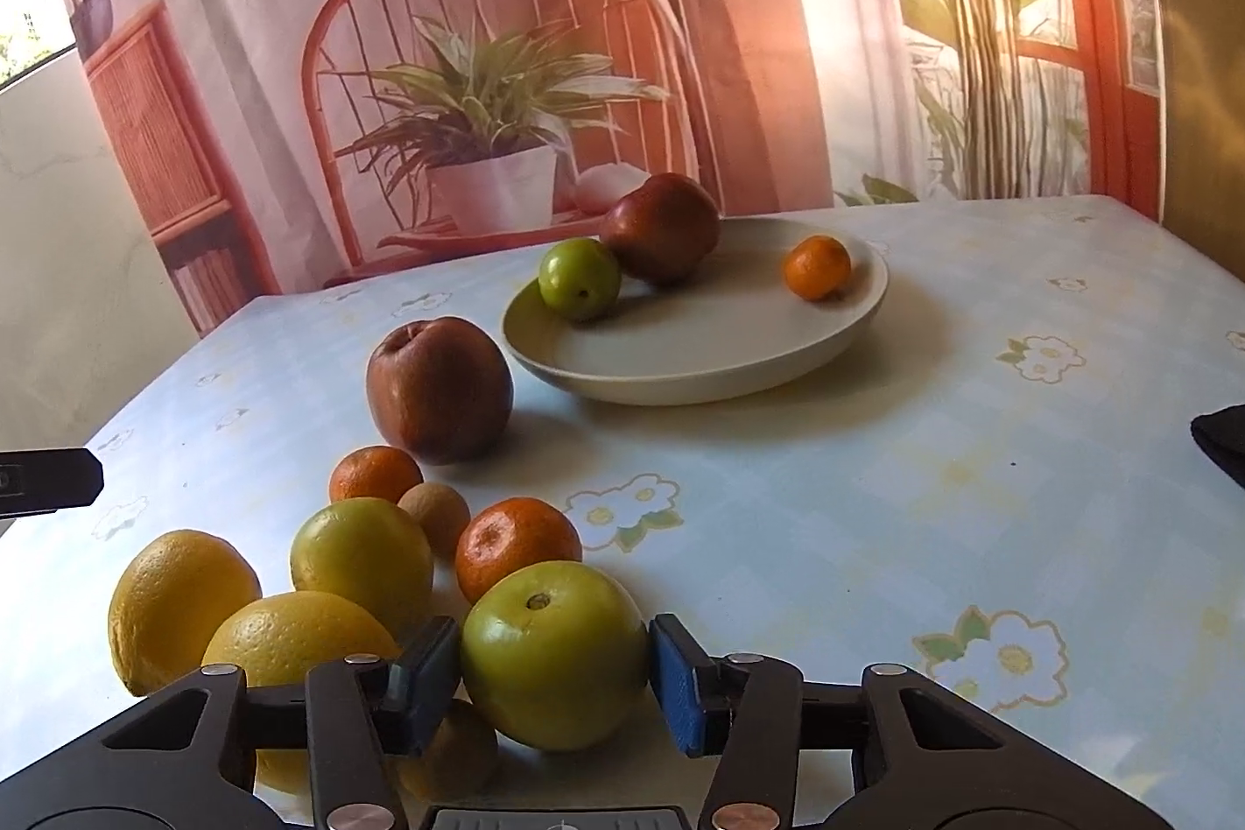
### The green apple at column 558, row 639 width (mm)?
around 38 mm

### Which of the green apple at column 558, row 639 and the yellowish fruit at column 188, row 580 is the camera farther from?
the yellowish fruit

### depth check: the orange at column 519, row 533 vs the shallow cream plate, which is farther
the shallow cream plate

